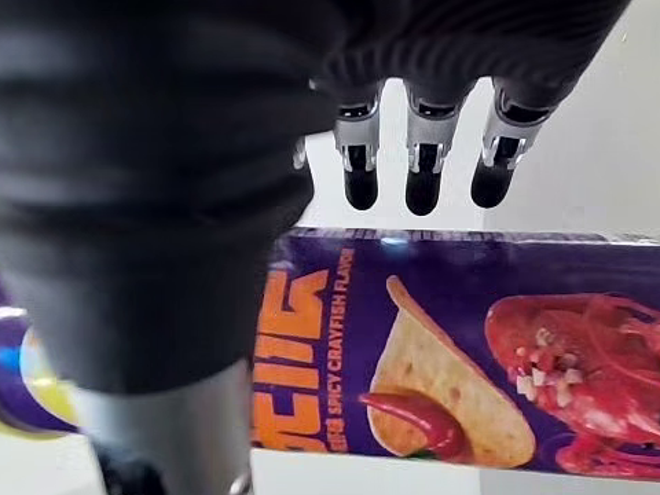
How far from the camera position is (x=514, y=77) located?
8.7 centimetres

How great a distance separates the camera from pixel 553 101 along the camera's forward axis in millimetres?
101

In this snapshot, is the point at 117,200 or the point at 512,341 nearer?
the point at 117,200

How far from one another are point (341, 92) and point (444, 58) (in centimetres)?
3.4

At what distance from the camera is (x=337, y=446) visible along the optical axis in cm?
9.1

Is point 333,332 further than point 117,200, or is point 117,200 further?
point 333,332

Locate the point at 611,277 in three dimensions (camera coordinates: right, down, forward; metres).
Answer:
(0.060, 0.006, 0.086)

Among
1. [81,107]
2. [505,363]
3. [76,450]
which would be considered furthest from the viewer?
[76,450]

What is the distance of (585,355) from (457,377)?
0.03 m

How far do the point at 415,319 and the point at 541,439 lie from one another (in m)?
0.04

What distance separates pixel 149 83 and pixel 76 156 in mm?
11

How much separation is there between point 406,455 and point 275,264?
5.3cm

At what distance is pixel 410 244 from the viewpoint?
0.10 metres

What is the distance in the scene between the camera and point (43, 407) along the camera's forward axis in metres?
0.10

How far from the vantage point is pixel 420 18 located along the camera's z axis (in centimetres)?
6.7

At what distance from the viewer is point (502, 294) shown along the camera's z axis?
0.09 meters

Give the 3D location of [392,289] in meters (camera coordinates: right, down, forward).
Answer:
(0.014, 0.009, 0.091)

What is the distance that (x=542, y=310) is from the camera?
84 millimetres

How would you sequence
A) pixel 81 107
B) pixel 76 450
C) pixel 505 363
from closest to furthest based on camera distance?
pixel 81 107 → pixel 505 363 → pixel 76 450

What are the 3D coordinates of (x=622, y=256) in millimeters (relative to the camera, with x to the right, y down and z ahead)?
(65, 2, 89)

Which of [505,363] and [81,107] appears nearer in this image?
[81,107]

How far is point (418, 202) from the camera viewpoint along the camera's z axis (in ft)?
0.61

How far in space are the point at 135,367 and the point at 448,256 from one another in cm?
6.8
